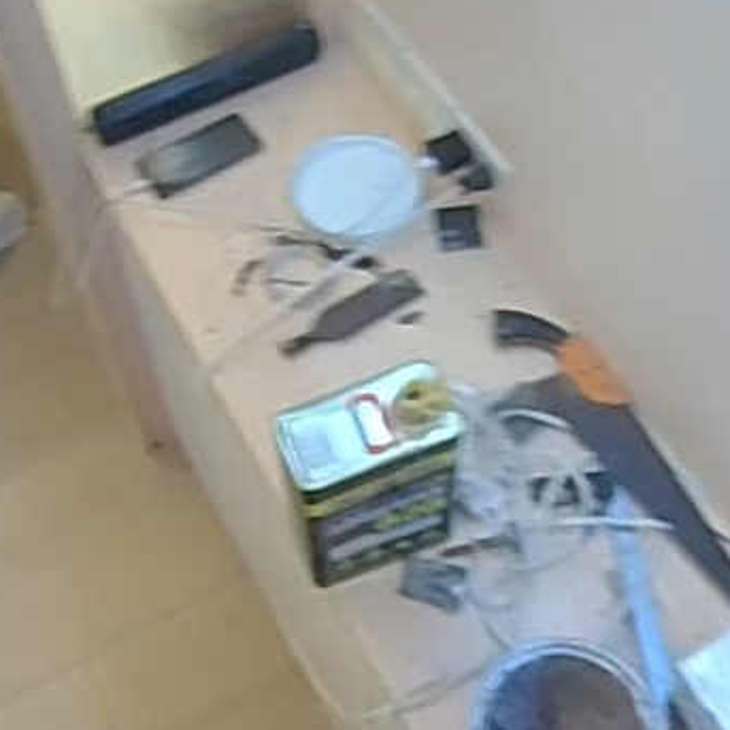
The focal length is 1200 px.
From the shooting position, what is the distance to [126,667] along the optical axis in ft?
7.07

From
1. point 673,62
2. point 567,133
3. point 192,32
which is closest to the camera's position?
point 673,62

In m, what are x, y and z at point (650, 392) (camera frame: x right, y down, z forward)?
(0.336, 0.031, 1.412)

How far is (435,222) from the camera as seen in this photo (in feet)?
5.15

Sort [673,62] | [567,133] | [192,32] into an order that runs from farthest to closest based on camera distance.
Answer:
[192,32], [567,133], [673,62]

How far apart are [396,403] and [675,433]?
1.385 ft

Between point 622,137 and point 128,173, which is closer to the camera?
point 622,137

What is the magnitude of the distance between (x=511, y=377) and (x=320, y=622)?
0.55 meters

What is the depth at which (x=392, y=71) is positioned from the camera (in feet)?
5.23

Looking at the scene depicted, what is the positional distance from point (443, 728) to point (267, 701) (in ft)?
2.75

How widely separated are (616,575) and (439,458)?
0.960ft

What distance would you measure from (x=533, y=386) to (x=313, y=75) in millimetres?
570

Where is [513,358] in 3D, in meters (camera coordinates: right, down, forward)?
(0.182, -0.010, 1.464)

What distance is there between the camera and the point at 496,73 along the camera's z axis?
142.1cm

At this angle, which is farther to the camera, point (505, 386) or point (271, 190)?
point (271, 190)

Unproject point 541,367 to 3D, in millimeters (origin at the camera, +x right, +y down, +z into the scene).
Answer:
(214, 1, 1452)

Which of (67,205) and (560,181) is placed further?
(67,205)

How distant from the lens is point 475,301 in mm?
1507

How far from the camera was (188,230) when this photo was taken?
149.9 cm

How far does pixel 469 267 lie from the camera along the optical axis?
1.52 meters

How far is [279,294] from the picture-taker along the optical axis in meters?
1.53

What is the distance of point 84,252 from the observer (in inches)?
68.82

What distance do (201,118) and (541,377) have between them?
622mm
